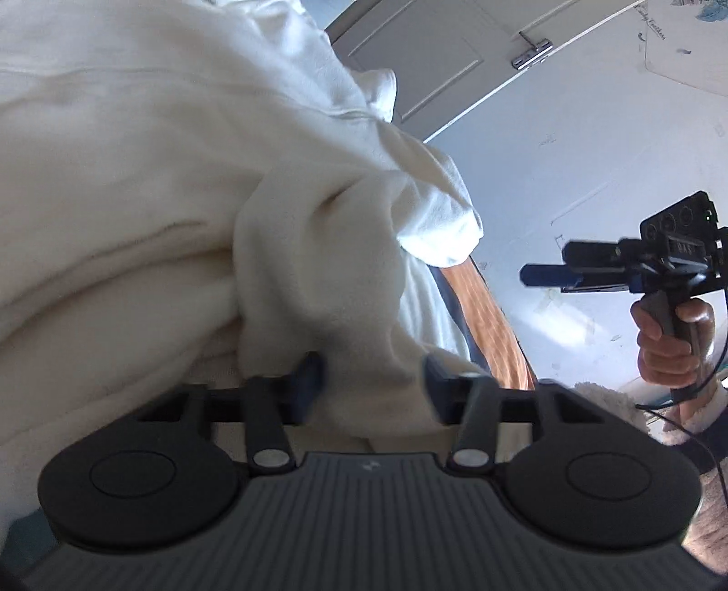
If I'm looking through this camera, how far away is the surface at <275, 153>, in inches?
9.1 in
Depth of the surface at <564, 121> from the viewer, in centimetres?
118.7 cm
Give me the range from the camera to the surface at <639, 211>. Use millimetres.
1154 mm
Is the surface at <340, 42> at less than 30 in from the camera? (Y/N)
N
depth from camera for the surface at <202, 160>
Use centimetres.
17.3 cm
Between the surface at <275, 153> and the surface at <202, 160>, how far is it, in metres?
0.069 m
